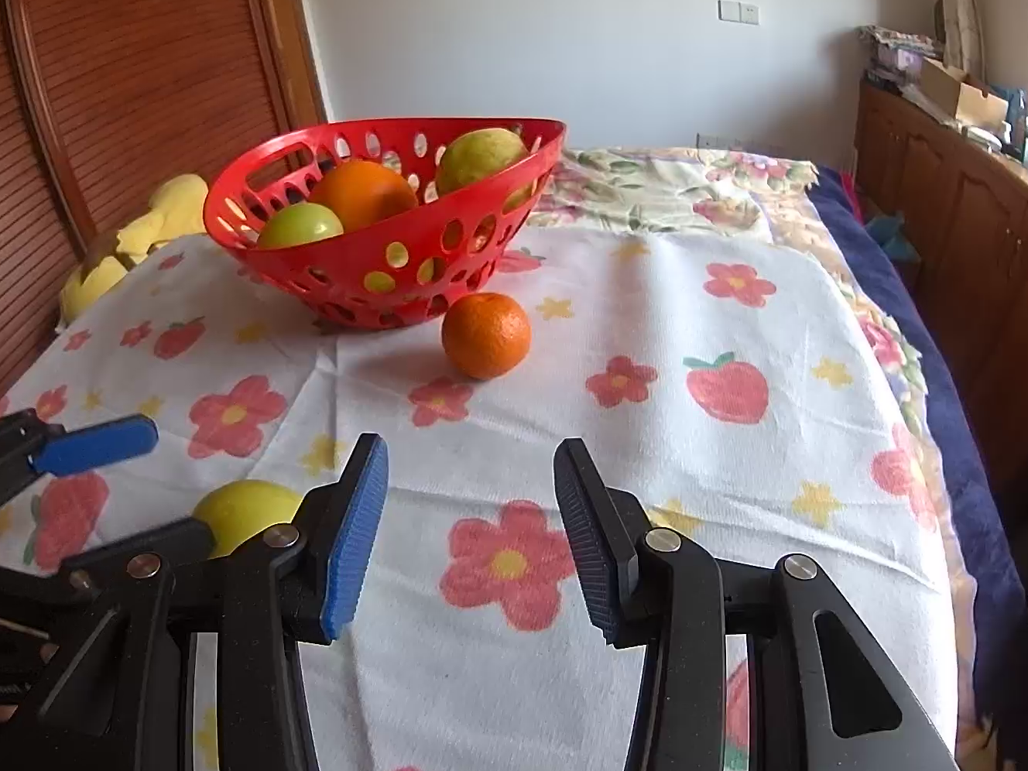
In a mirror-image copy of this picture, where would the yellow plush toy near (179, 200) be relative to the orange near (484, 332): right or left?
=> right
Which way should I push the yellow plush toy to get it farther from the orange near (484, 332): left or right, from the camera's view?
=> left
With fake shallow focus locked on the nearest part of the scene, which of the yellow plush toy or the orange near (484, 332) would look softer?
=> the yellow plush toy
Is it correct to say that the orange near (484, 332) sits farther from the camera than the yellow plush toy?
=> no
